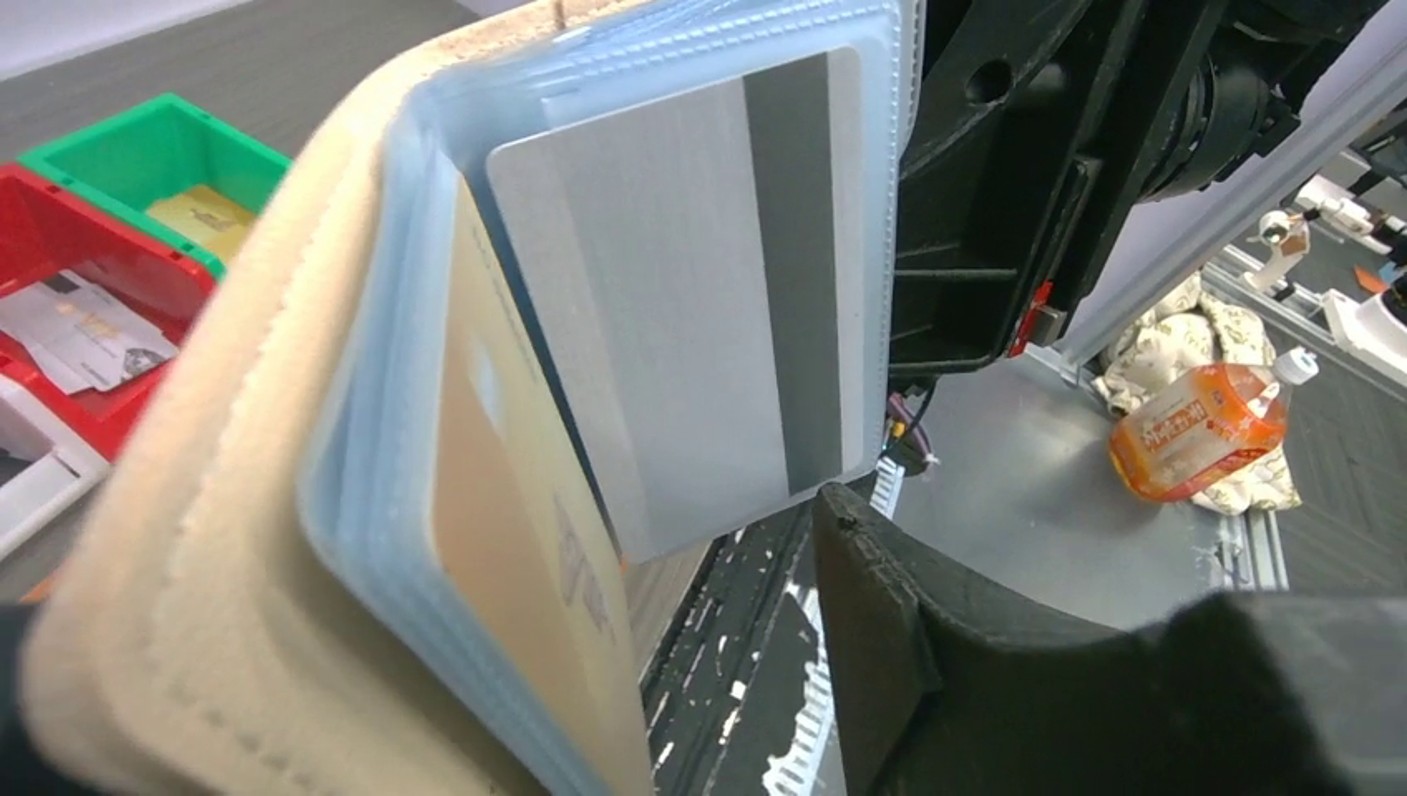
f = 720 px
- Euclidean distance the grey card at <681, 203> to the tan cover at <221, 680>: 7.1 centimeters
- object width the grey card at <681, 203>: 4.9 centimeters
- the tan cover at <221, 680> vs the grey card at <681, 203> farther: the grey card
